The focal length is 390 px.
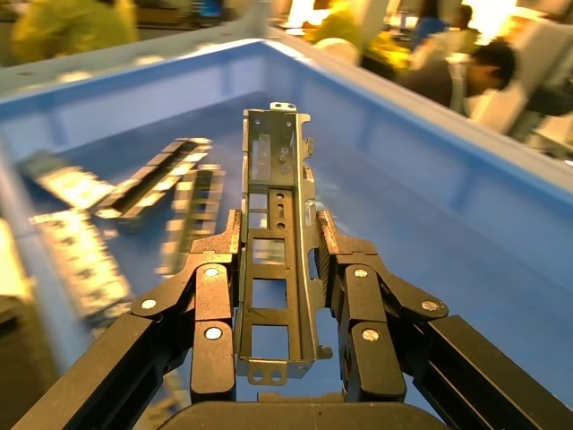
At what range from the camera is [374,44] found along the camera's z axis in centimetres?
266.8

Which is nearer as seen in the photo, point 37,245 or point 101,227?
point 37,245

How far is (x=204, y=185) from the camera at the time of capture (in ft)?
1.133

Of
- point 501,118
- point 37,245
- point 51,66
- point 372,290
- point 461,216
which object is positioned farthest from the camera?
point 501,118

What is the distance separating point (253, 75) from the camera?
0.514m

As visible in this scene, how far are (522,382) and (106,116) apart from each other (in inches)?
17.78

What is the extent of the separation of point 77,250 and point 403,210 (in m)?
0.288

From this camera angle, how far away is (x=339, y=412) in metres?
0.063

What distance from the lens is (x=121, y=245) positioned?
0.316 m

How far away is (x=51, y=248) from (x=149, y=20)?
8.215ft

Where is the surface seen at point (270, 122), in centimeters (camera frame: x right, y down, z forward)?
(-0.9, -4.8, 20.2)

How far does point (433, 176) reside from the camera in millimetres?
375

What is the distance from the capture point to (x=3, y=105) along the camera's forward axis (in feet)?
1.162

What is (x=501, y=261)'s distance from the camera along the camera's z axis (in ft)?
1.114

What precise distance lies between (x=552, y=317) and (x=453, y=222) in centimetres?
10.7

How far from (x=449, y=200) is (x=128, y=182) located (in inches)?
11.65

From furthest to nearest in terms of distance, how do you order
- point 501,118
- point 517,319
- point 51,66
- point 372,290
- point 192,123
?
point 501,118
point 51,66
point 192,123
point 517,319
point 372,290

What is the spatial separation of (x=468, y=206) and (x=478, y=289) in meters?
0.081

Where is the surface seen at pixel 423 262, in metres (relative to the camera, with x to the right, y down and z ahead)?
(0.114, 0.040, 0.335)

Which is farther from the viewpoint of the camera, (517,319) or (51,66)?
(51,66)

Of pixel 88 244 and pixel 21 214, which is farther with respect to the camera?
pixel 88 244

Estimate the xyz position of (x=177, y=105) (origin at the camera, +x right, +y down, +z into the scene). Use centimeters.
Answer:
(-13.5, -13.5, 47.4)

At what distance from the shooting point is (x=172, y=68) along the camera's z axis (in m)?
0.443
